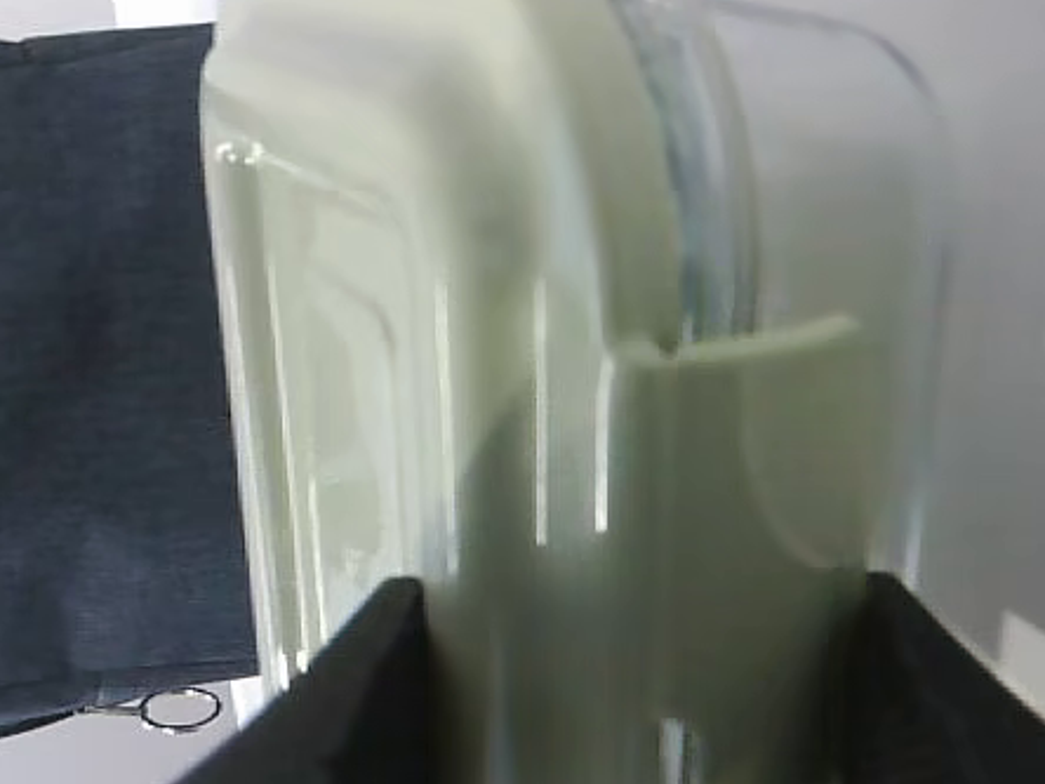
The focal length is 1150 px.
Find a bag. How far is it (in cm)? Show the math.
Location: (67, 573)
Opposite edges: (54, 39), (71, 713)
Span in pixels = √((71 − 54)² + (713 − 39)²) = 674 px
True span ≈ 23.5 cm
Distance = focal length × true span ÷ span in pixels = 1150 × 23.5 ÷ 674 = 40.1 cm
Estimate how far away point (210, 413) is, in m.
0.393
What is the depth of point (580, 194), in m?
0.085
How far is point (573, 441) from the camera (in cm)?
9.1
